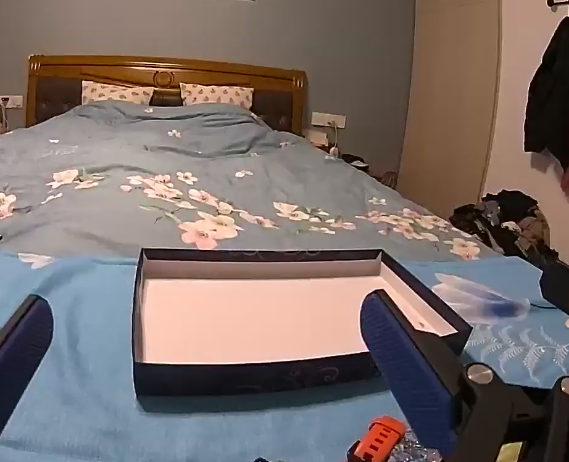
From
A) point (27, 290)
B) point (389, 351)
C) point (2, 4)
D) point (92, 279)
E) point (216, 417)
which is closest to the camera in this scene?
point (389, 351)

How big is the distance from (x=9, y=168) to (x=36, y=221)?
53.2 cm

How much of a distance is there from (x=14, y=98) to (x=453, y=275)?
2.629 metres

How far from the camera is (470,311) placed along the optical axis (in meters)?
0.418

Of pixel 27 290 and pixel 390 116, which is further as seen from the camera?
pixel 390 116

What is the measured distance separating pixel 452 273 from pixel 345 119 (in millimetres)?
2255

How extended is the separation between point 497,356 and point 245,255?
302 millimetres

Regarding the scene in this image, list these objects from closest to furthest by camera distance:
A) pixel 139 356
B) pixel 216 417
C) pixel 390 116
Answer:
pixel 216 417, pixel 139 356, pixel 390 116

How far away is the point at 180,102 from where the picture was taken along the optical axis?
6.853 feet

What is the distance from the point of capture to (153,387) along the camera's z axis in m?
0.237

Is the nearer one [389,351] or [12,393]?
[12,393]

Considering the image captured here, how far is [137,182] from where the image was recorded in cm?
81.8

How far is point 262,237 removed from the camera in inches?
27.94

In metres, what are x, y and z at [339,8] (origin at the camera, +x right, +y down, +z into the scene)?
(0.449, -1.497, 2.292)

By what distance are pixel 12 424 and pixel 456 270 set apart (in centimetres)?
55.7

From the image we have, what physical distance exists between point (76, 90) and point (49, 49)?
400 mm

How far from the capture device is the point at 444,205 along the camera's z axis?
91.82 inches

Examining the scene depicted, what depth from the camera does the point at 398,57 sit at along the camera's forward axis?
2.527 m

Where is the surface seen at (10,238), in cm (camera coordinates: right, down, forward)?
(-47.3, 2.5, 53.9)

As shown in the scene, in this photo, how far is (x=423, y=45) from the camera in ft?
7.871

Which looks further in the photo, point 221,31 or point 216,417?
point 221,31

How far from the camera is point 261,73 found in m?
2.264

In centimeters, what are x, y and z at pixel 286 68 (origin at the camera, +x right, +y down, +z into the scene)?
(3.9, -106.4, 236.2)
